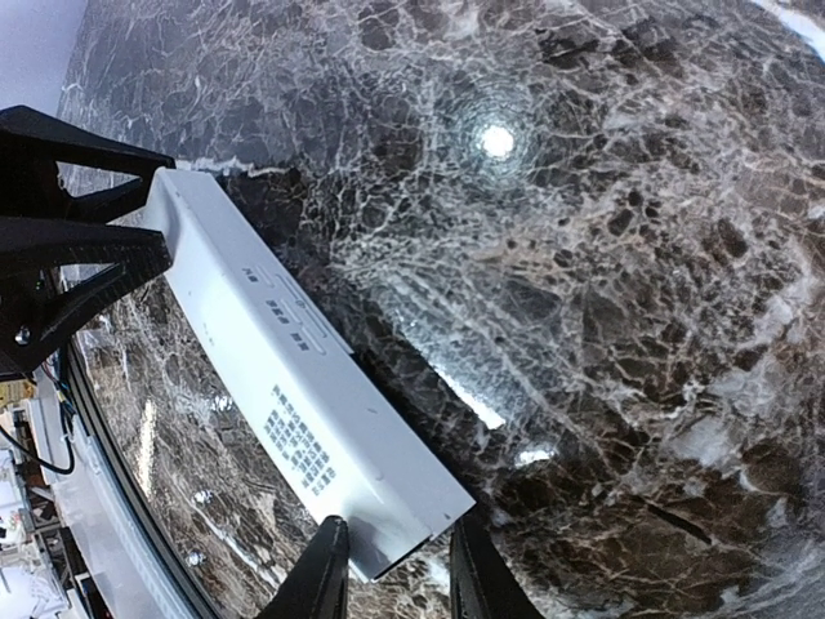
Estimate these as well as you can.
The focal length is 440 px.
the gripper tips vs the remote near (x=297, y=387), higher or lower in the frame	Lower.
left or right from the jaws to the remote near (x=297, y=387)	Left.
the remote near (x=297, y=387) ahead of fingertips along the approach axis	0.8 in.
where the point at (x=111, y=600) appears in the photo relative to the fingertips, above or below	Below.
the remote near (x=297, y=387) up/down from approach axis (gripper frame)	Up by 1.1 in.
